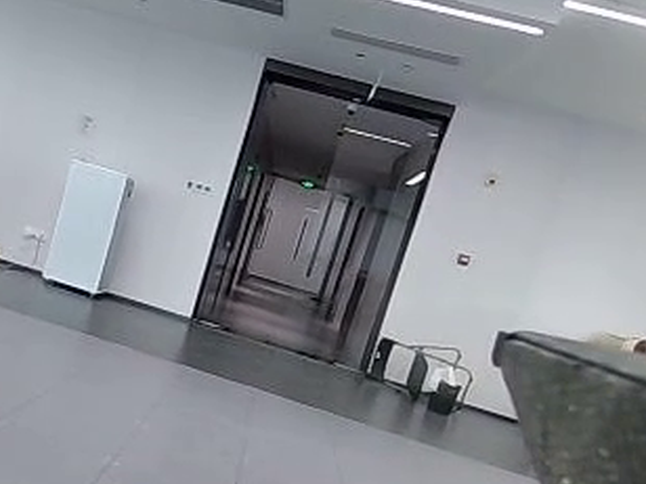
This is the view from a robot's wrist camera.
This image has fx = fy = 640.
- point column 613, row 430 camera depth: 8.6 cm.
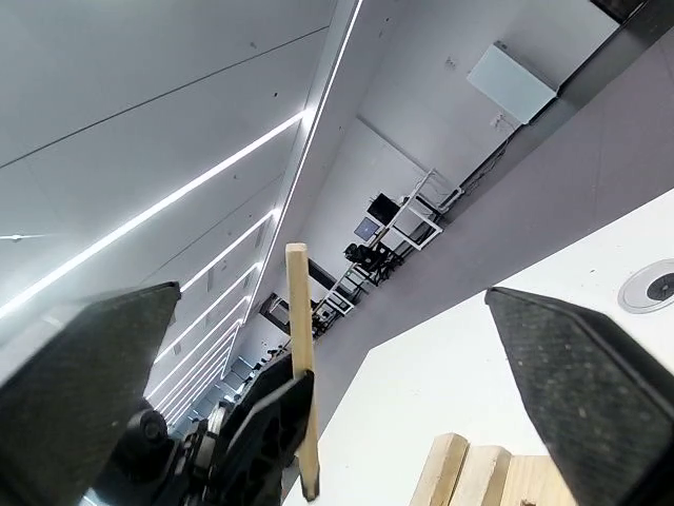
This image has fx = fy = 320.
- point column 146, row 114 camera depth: 186.8 cm.
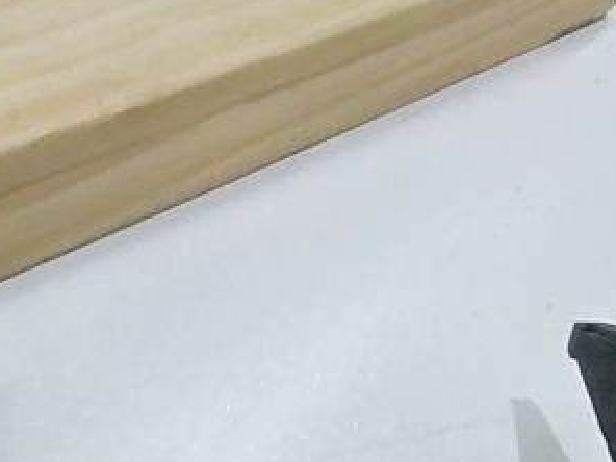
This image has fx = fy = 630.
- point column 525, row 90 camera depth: 16.5 cm.
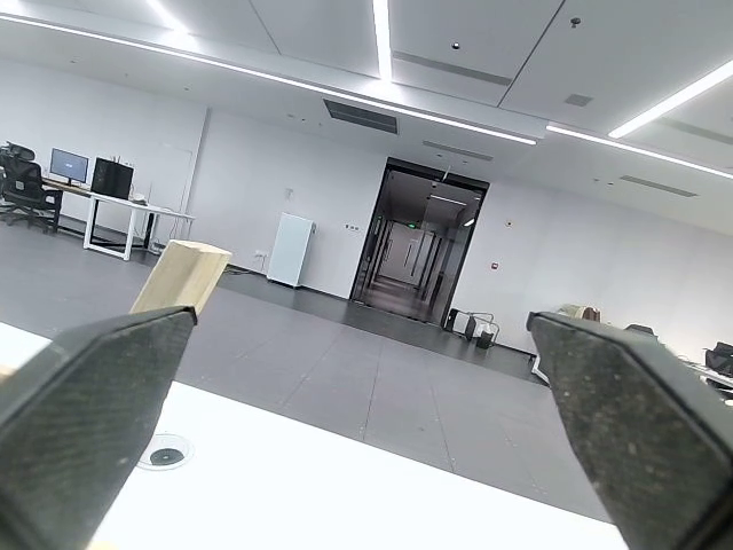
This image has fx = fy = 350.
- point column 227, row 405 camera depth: 46.0 cm.
